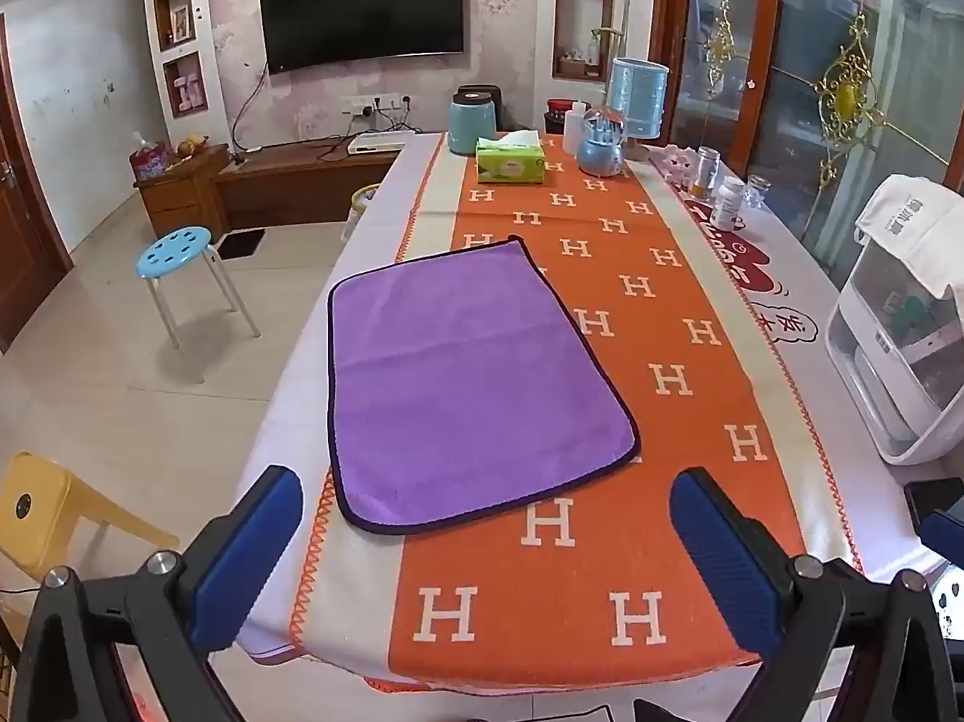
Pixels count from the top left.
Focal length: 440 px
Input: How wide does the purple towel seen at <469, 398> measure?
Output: Looks like 11.4 inches.
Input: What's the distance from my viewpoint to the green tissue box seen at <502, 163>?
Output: About 31.3 inches.
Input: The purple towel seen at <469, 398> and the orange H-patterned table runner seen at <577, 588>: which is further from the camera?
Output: That's the purple towel.
